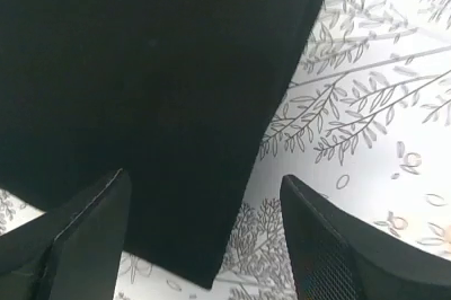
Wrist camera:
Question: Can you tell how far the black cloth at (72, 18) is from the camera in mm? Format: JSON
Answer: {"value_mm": 220}

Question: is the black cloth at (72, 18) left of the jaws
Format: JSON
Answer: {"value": true}

